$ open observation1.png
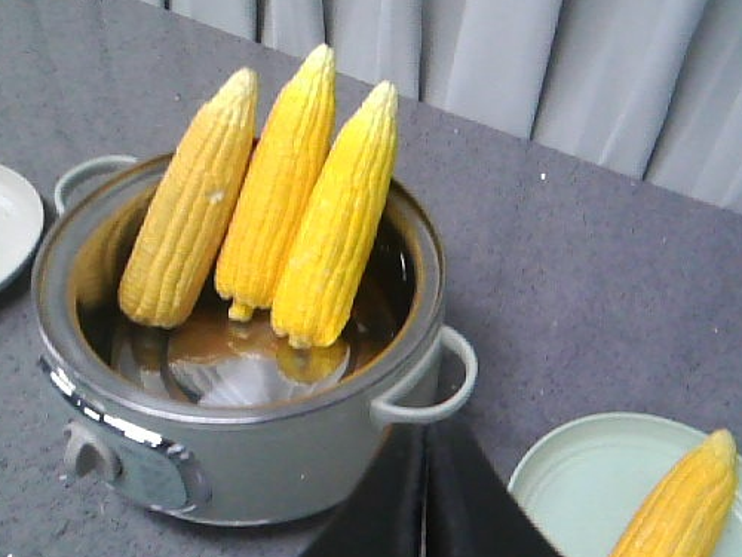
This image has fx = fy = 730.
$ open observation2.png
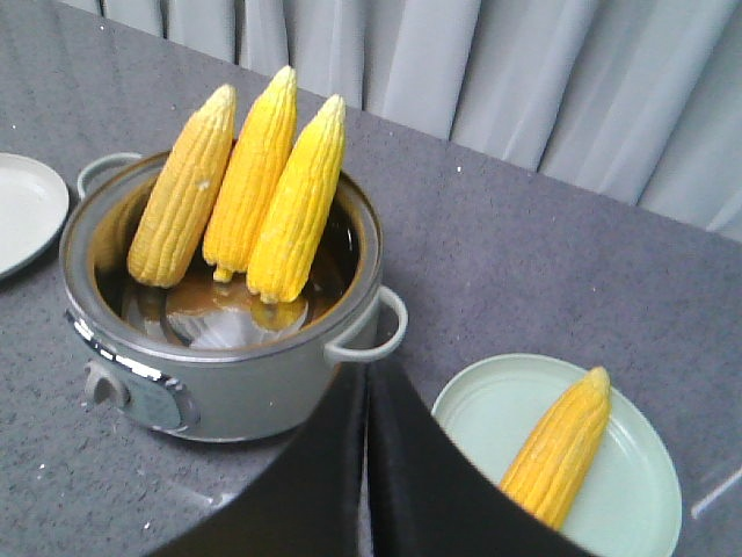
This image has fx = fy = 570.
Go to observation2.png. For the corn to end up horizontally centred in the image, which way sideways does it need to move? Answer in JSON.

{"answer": "right"}

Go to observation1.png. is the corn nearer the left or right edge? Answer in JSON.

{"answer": "left"}

